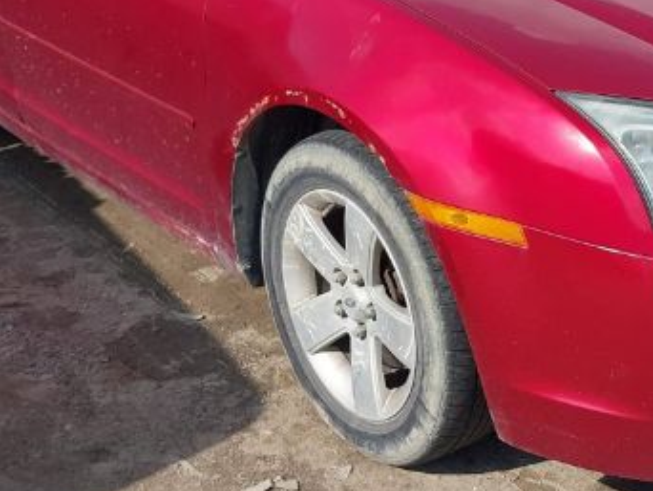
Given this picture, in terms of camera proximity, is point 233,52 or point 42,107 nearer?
point 233,52

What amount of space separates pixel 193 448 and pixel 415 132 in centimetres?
106

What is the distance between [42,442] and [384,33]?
134 cm

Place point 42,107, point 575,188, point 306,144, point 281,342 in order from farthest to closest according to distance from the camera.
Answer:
1. point 42,107
2. point 281,342
3. point 306,144
4. point 575,188

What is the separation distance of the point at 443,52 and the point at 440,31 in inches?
2.2

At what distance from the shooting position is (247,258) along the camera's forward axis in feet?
11.5

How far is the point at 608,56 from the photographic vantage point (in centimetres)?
262

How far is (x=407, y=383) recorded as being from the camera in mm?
3019

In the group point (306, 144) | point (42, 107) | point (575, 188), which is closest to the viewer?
point (575, 188)

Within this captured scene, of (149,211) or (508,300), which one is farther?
(149,211)

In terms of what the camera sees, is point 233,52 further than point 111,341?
No

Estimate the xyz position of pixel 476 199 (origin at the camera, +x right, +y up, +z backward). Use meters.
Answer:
(0.29, 0.09, -2.63)

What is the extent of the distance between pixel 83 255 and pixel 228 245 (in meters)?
1.07

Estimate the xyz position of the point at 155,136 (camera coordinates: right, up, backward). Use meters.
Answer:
(-0.45, 0.29, -3.68)

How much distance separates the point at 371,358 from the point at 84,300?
1.30m

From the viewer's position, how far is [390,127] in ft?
9.08

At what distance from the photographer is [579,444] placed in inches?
106

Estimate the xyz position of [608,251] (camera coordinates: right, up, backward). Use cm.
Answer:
(51, -1, -249)

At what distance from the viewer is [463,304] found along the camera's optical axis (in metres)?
2.75

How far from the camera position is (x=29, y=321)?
4040 mm

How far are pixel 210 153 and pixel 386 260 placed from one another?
64 centimetres

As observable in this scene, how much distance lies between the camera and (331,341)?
3249 mm

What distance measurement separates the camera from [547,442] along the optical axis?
9.01 ft
